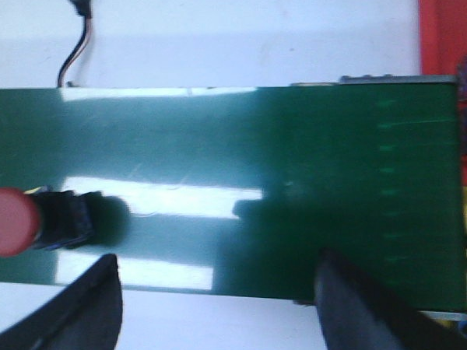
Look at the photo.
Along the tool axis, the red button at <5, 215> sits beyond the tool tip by 48 mm.
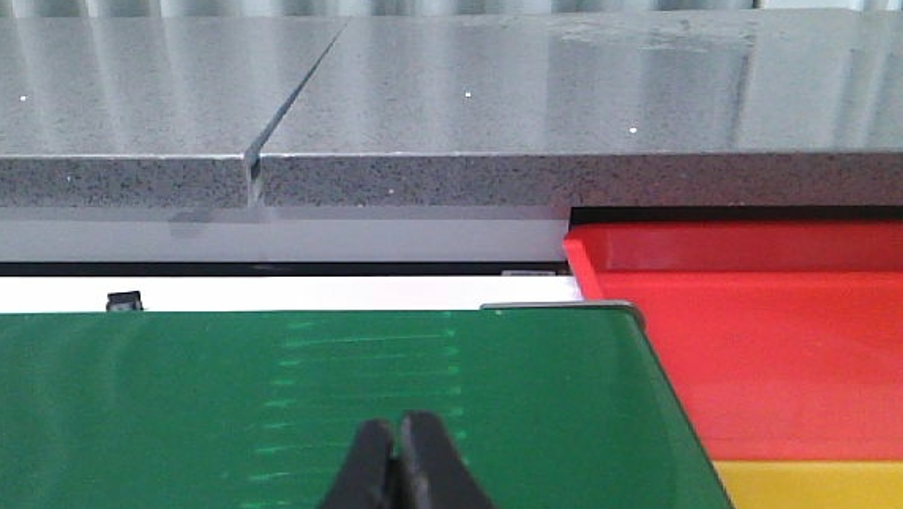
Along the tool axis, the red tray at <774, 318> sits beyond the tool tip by 357 mm.
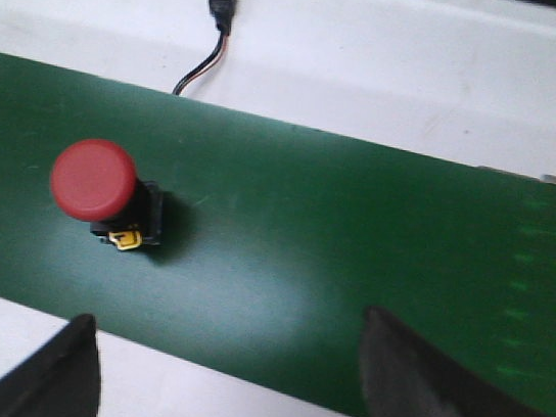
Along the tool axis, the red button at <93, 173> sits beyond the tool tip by 106 mm.
